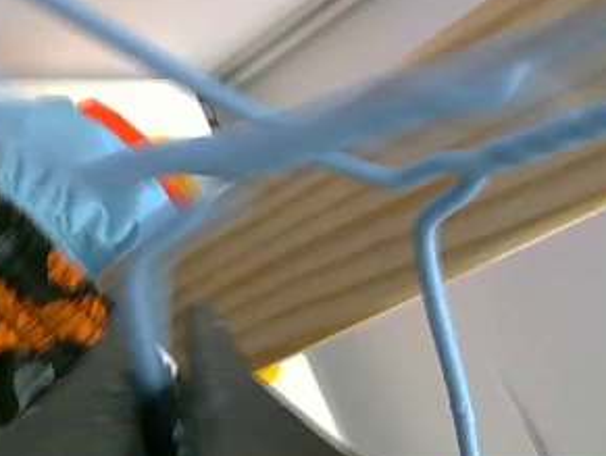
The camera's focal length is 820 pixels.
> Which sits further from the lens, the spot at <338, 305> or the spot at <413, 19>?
The spot at <413, 19>
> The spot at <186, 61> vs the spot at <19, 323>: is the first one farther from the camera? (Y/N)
Y
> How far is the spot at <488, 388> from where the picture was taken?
33.3 inches
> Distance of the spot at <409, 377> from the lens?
35.2 inches
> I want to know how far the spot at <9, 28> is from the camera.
24.3 inches
